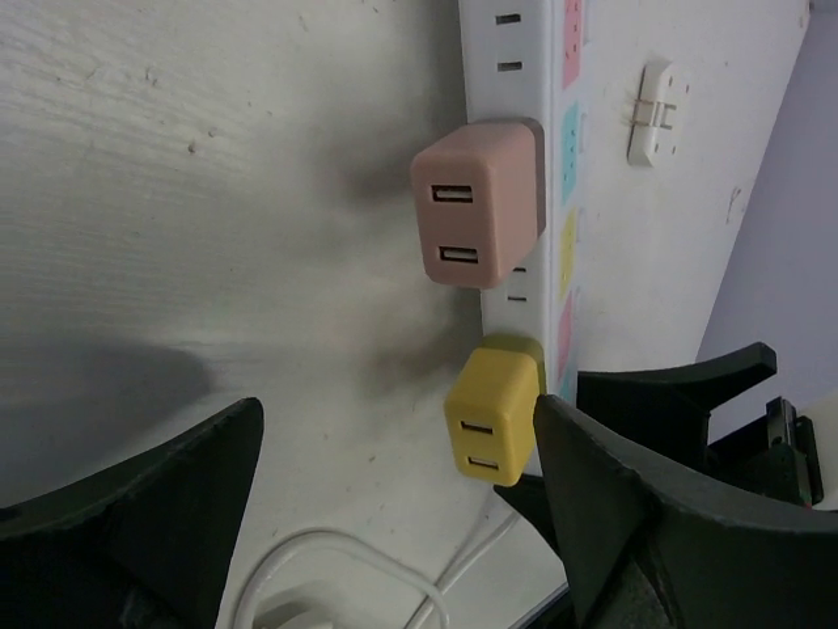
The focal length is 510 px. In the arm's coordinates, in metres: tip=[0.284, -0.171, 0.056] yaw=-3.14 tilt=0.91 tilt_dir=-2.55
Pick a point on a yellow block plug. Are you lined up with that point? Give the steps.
Yellow block plug: at (490, 402)
Where the gripper would land if lowered vertically: (304, 354)
Error right in the picture: about 0.035 m
Error up in the picture: about -0.012 m
Picture right, in the arm's axes = (cos(yaw), sin(yaw)) = (cos(-3.14), sin(-3.14)) = (-1.000, -0.002)
Picture up, in the arm's axes = (-sin(yaw), cos(yaw)) = (0.002, -1.000)
Move = error right * picture right + error up * picture up = 0.035 * (-1.000, -0.002) + (-0.012) * (0.002, -1.000) = (-0.035, 0.012) m
Target = tip + move = (0.284, -0.171) + (-0.035, 0.012) = (0.249, -0.159) m
Distance to move = sqrt((-0.035)^2 + 0.012^2) = 0.037 m
Lined up (within 0.02 m)? 0.037 >= 0.02, so no
